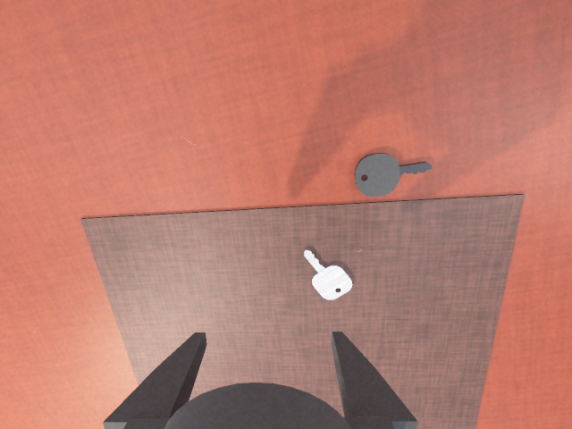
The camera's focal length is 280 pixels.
How much approach distance remains between the fingertips and the surface at (60,155)?
1) 2.6 in
2) 5.7 in

1)

Tell me the gap between the fingertips and the key @ (382,173).
1) 7.2 in
2) 4.5 in

2)

how far ahead along the gripper direction is the key @ (328,278)
1) 3.7 in
2) 1.2 in
3) 2.1 in

3)

If I wanted my jaws lined up with the key @ (328,278), how far would I slide sideways?
1) left 1.5 in
2) right 1.5 in

2)

What is the projected distance from the fingertips to the surface at (279,67) along the approach direction?
1) 0.5 in
2) 4.7 in
3) 2.2 in
4) 1.0 in

3)

